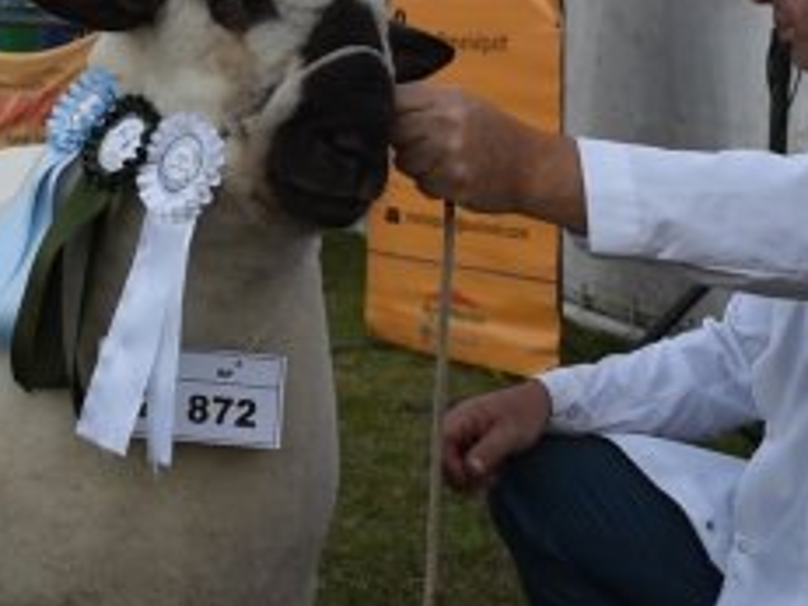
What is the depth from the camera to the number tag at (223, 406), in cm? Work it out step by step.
Opposite edges: (176, 400), (284, 400)
True size across the line of sight: about 13.6 cm
Size in pixels = 284 - 176 = 108 px
Focal length: about 1780 px
Distance from the camera = focal length * true size / size in pixels = 1780 * 13.6 / 108 = 224.1 cm
